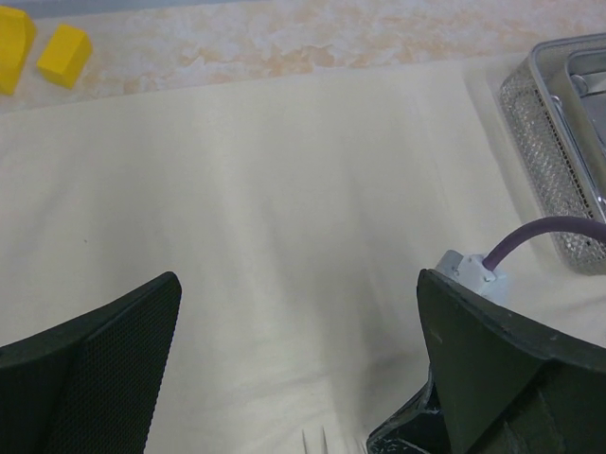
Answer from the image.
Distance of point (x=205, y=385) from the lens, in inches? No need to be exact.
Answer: 13 in
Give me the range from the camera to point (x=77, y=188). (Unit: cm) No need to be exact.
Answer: 36 cm
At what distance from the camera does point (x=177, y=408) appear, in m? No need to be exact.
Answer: 0.33 m
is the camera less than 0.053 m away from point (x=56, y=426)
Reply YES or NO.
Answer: NO
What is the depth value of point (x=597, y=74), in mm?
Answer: 498 mm
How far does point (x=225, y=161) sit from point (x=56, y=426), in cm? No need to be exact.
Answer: 34 cm
